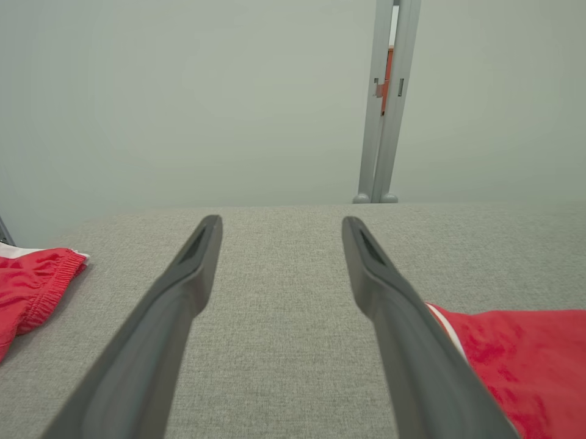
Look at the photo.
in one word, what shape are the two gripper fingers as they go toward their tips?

tapered

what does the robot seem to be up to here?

it looks like it's handling some clothes or cloth on a table.

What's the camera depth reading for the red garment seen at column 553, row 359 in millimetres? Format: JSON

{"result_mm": 187}

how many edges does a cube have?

twelve edges

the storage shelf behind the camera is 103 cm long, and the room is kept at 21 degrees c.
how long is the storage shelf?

the storage shelf is 103 cm long.

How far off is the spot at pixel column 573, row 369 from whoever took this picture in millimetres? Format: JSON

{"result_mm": 179}

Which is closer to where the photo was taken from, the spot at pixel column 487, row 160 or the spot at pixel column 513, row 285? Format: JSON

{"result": "spot at pixel column 513, row 285"}

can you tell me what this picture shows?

two grey gripper fingers reach over a grey textured surface with red and white fabric items on the left and right, and a pale wall and metal posts behind.

